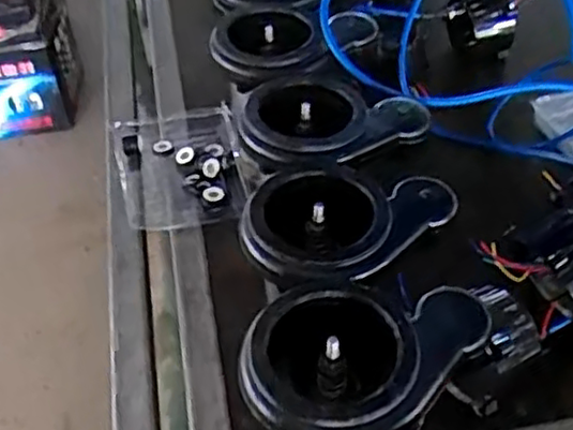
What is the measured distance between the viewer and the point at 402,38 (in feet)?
3.043

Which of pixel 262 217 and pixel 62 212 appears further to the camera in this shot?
pixel 62 212

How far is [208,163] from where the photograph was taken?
34.08 inches

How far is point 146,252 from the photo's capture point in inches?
31.38

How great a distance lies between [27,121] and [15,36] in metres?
0.270

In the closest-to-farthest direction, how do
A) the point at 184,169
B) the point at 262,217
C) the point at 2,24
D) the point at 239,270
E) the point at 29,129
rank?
the point at 262,217 < the point at 239,270 < the point at 184,169 < the point at 2,24 < the point at 29,129

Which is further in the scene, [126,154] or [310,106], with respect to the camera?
[126,154]

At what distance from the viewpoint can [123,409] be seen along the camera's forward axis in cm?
65.8

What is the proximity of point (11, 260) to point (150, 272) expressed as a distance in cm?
141.8

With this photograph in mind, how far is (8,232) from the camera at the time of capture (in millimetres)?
2083

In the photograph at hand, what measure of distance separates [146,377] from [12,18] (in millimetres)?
1498

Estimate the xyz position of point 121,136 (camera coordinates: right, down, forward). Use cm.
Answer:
(-19.9, -9.4, 89.3)

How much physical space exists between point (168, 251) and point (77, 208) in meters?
1.377

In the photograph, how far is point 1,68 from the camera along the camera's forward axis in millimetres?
1974

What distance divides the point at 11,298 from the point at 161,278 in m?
1.395

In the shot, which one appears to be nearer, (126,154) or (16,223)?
(126,154)

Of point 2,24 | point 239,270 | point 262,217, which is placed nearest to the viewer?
point 262,217

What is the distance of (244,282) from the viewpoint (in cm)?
74.7

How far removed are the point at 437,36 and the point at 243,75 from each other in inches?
19.58

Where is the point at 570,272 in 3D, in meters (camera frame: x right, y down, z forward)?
(0.256, 0.052, 0.655)

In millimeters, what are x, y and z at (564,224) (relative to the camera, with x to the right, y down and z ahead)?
(256, 9, 668)

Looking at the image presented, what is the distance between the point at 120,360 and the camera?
69.8 centimetres

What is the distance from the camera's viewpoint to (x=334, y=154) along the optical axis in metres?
0.631
